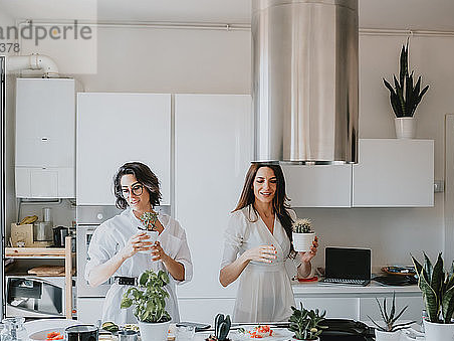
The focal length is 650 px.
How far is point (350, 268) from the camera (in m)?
4.270
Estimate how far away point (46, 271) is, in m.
4.316
